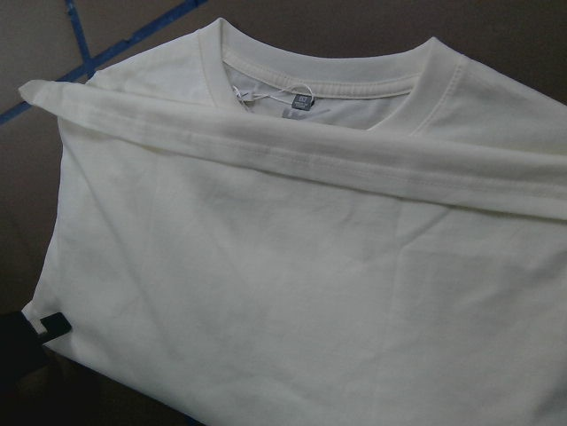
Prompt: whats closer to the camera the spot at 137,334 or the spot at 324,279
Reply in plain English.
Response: The closer one is the spot at 324,279.

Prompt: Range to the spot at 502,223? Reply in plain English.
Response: The depth is 0.267 metres.

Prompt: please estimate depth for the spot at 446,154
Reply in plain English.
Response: Estimated at 0.274 metres.

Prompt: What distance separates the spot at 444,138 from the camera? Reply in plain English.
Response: About 0.275 metres.

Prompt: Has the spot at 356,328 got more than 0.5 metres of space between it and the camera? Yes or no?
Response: No

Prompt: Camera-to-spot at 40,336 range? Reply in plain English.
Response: The spot at 40,336 sits about 0.397 metres away.

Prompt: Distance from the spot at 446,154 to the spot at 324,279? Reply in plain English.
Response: Looks like 0.123 metres.

